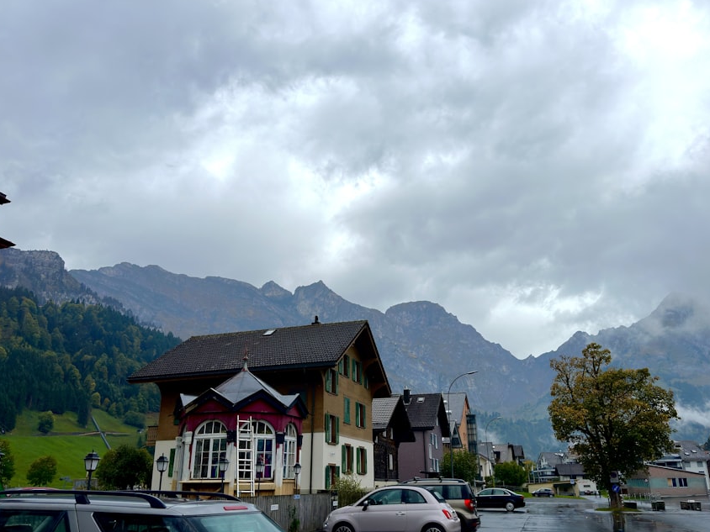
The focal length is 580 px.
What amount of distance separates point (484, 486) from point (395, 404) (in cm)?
3817

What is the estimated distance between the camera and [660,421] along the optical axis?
35.2 metres

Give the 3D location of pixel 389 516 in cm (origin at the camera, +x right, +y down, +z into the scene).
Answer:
(95, 702, 1589)

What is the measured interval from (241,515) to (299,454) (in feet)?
72.2

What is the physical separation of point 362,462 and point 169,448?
36.7 ft

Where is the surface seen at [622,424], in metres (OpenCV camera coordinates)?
(16.90, 10.05, 35.75)

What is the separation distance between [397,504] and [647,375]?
27456 mm

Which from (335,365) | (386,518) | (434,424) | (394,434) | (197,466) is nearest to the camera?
(386,518)

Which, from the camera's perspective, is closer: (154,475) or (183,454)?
(183,454)

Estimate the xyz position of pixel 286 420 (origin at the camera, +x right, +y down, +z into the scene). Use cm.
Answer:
(-298, 678, 2505)

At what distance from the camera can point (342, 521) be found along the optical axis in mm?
16327

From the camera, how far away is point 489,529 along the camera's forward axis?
75.0ft

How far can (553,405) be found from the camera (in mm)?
37884

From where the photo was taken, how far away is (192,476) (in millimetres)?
24117

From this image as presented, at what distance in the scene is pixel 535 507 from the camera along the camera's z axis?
46.9 meters

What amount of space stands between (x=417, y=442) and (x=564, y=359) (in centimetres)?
2219

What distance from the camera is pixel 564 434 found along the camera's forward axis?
36.9 meters

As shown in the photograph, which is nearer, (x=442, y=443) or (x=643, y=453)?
(x=643, y=453)

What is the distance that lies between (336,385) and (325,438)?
11.1 ft

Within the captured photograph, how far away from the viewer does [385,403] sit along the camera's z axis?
4779 centimetres

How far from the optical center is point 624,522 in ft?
90.1

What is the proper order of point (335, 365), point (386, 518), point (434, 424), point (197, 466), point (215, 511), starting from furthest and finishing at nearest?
point (434, 424)
point (335, 365)
point (197, 466)
point (386, 518)
point (215, 511)
